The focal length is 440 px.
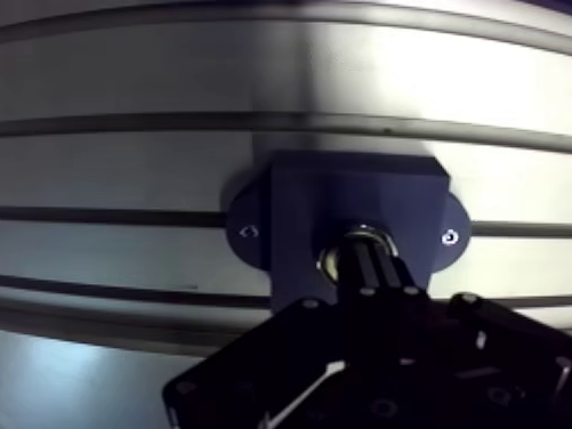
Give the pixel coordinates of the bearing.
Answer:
[328,261]

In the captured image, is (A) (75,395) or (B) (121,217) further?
(A) (75,395)

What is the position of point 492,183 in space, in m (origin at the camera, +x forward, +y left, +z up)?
(0.199, -0.102, 0.016)

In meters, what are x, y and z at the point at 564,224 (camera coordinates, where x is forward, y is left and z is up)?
(0.213, -0.158, -0.005)

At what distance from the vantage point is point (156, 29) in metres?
0.172

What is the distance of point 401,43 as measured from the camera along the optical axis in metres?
0.172

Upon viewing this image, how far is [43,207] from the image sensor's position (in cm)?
21.3

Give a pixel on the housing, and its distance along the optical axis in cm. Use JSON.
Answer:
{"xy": [312, 194], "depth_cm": 17.8}

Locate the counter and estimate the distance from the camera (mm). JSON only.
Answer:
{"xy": [96, 148], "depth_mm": 198}

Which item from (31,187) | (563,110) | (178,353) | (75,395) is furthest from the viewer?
(75,395)

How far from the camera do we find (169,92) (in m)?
0.185

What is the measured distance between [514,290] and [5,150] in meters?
0.295

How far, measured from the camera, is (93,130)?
0.640 ft

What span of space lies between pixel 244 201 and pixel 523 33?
6.04 inches

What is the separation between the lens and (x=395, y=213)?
7.14 inches

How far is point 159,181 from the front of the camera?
0.671 ft

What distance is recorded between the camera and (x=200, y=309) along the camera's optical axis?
0.241 m

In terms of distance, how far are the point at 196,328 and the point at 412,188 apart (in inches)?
5.82

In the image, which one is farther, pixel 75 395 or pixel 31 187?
pixel 75 395

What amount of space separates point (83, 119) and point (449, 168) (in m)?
0.178
